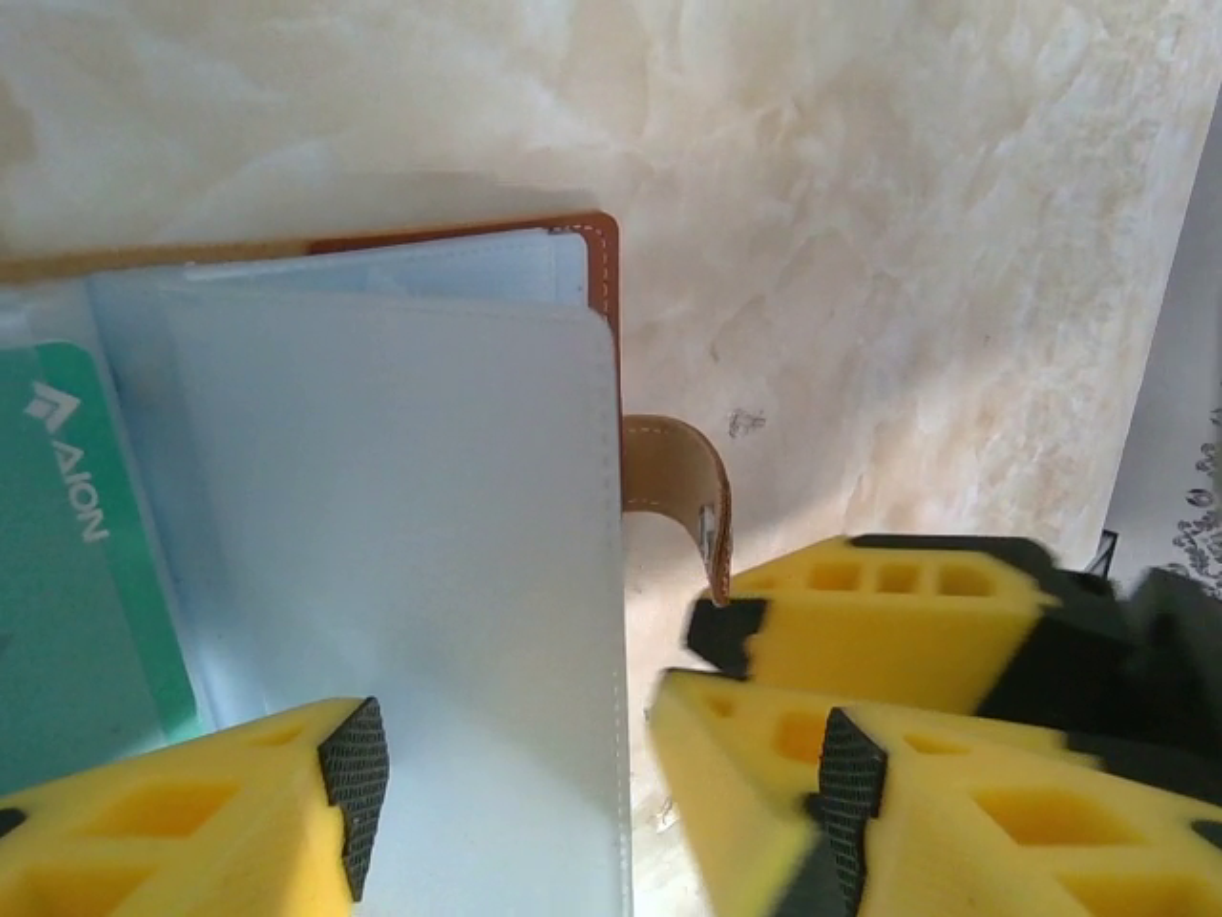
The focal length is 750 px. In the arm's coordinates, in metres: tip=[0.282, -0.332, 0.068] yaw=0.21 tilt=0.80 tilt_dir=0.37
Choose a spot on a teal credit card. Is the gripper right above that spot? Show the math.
Teal credit card: at (67, 574)
Spot straight below the gripper: (388, 593)
Gap right in the picture ≈ -0.044 m
Gap up in the picture ≈ 0.024 m
Picture right, in the arm's axes = (cos(yaw), sin(yaw)) = (cos(0.21), sin(0.21)) = (0.978, 0.208)
Picture up, in the arm's axes = (-sin(yaw), cos(yaw)) = (-0.208, 0.978)
Move = gap right × picture right + gap up × picture up = -0.044 × (0.978, 0.208) + 0.024 × (-0.208, 0.978) = (-0.048, 0.014) m
New position = tip + move = (0.282, -0.332) + (-0.048, 0.014) = (0.234, -0.318) m
Distance to move = √((-0.048)² + 0.014²) = 0.050 m
Lined up (within 0.02 m)? 0.050 ≥ 0.02, so no
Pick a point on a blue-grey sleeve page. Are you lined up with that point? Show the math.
Blue-grey sleeve page: at (421, 574)
Spot straight below the gripper: (388, 593)
Gap right in the picture ≈ -0.013 m, ignoring height (the point only appears right of the landing spot because of the viewpoint)
Gap up in the picture ≈ 0.021 m
Picture right, in the arm's axes = (cos(yaw), sin(yaw)) = (cos(0.21), sin(0.21)) = (0.978, 0.208)
Picture up, in the arm's axes = (-sin(yaw), cos(yaw)) = (-0.208, 0.978)
Move = gap right × picture right + gap up × picture up = -0.013 × (0.978, 0.208) + 0.021 × (-0.208, 0.978) = (-0.017, 0.018) m
New position = tip + move = (0.282, -0.332) + (-0.017, 0.018) = (0.265, -0.314) m
Distance to move = √((-0.017)² + 0.018²) = 0.025 m
Lined up (within 0.02 m)? 0.025 ≥ 0.02, so no
